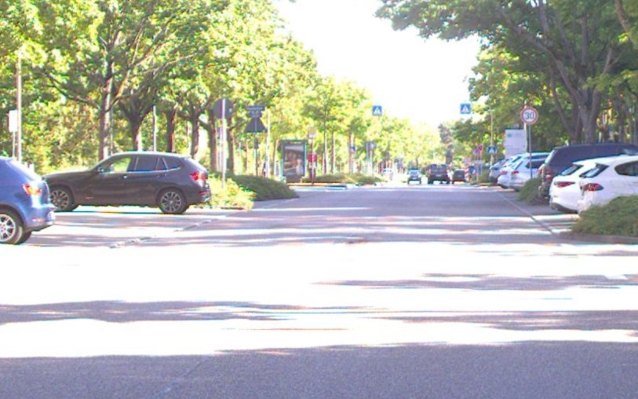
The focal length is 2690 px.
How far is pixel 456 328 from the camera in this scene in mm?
22982

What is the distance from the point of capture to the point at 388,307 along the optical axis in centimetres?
2580

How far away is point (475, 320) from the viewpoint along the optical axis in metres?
23.9

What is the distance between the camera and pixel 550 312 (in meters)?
25.1

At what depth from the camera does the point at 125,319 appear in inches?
955

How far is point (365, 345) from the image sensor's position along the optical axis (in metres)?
21.2

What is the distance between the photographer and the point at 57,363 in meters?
19.4

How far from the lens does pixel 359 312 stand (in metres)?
25.4

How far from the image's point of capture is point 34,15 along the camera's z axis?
61.2 metres
